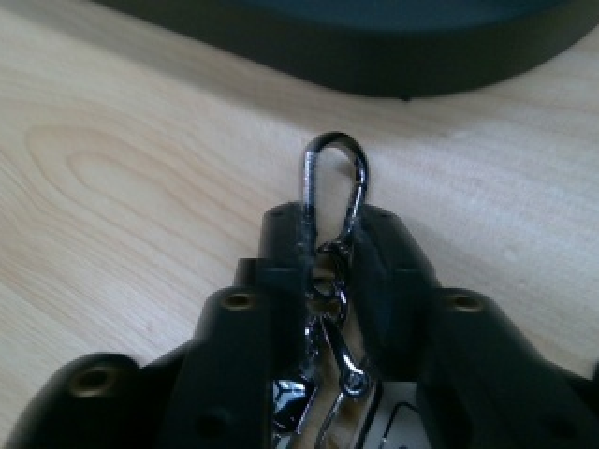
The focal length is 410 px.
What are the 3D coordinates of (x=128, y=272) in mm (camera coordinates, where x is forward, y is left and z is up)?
(127, 54, -15)

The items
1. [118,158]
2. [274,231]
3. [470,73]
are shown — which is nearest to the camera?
[274,231]

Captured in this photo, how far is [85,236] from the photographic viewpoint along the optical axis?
132 mm

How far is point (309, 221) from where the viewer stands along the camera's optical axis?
0.10m

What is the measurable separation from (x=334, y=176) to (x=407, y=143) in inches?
0.94

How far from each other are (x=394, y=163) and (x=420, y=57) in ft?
0.10

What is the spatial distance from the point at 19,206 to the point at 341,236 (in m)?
0.11

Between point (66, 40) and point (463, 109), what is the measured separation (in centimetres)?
14.5

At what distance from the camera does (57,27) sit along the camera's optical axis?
154mm

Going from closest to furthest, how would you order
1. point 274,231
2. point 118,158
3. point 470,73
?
point 274,231 < point 470,73 < point 118,158

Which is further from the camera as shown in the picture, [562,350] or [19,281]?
[19,281]

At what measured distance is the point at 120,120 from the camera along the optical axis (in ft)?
0.46

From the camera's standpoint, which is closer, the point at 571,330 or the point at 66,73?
the point at 571,330

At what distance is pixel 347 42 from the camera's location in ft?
0.34

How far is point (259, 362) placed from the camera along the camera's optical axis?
58 mm

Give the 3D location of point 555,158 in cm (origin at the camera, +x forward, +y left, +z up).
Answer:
(11.4, -7.1, 1.9)

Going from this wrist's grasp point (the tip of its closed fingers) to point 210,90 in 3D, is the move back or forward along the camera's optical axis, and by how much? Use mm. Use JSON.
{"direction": "forward", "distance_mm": 25}

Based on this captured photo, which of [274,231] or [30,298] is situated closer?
[274,231]

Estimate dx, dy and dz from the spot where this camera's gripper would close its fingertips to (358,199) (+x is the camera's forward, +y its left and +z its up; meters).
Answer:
(0.006, -0.010, 0.014)

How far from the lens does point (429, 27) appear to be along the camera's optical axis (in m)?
0.10

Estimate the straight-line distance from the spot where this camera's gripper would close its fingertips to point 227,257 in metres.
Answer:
0.03

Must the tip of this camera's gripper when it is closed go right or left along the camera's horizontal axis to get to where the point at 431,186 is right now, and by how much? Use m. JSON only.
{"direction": "right", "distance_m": 0.031}

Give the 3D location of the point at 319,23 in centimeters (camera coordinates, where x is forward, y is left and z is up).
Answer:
(10.0, -0.5, 5.0)

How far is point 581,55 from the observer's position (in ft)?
0.39

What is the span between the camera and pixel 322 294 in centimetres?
9.4

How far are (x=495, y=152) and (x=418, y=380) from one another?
7.5 centimetres
